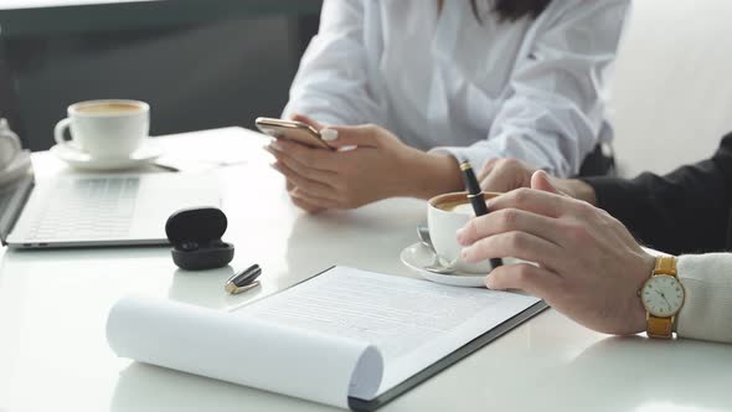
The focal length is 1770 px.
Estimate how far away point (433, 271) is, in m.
1.86
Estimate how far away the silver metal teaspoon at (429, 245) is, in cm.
188.6
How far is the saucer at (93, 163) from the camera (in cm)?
231.5
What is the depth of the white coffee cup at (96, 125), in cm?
231.3
